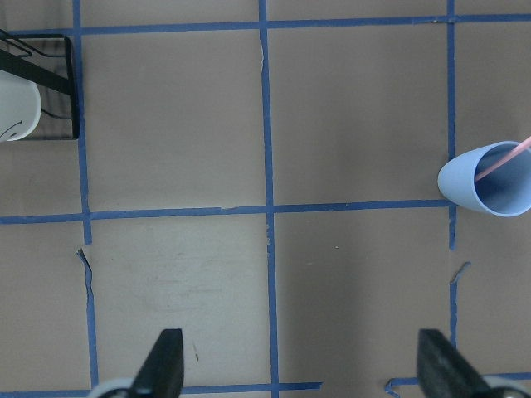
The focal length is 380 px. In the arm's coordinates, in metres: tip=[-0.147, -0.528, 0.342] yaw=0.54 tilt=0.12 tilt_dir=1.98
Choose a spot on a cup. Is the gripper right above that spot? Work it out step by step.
Cup: pixel (489, 178)
Where the gripper would land: (275, 245)
Offset right in the picture: about 0.268 m
Offset up in the picture: about 0.081 m
Picture right, in the arm's axes = (cos(yaw), sin(yaw)) = (cos(0.54), sin(0.54)) = (0.858, 0.514)
Picture up, in the arm's axes = (-sin(yaw), cos(yaw)) = (-0.514, 0.858)
Move = offset right * picture right + offset up * picture up = 0.268 * (0.858, 0.514) + 0.081 * (-0.514, 0.858) = (0.188, 0.207) m
Target = tip + move = (-0.147, -0.528) + (0.188, 0.207) = (0.041, -0.321) m
Distance to move = sqrt(0.188^2 + 0.207^2) = 0.280 m
Lined up (within 0.02 m)? 0.280 >= 0.02, so no
